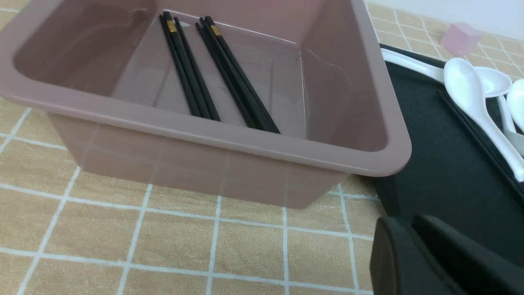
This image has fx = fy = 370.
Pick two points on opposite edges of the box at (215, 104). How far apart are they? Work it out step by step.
True span ≈ 20.6 cm
Edges: (19, 104), (398, 104)
Span in the image = 398 − 19 = 379 px
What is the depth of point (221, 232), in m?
0.232
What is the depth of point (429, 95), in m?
0.426
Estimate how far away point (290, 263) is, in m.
0.230
